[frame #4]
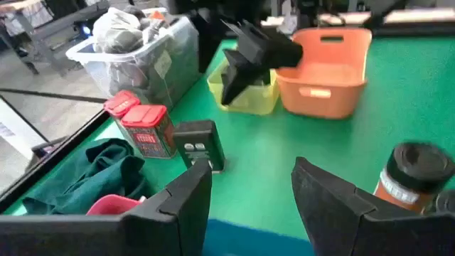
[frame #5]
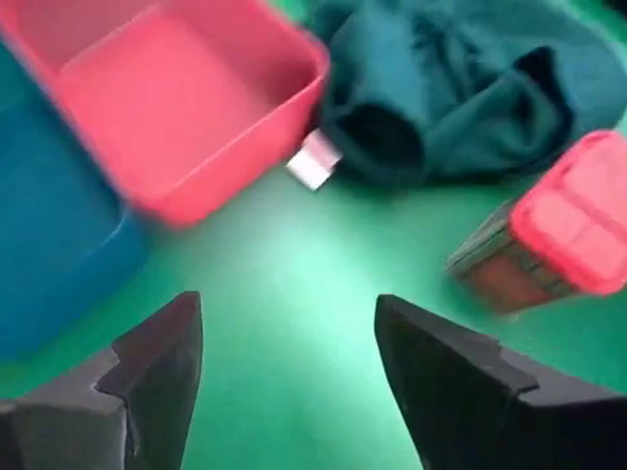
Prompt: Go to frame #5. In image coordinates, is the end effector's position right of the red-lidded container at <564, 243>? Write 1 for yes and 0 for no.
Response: 0

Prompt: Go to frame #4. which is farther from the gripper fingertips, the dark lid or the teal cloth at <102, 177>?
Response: The teal cloth.

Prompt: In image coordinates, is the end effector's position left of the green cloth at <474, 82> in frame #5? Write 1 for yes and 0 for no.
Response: 1

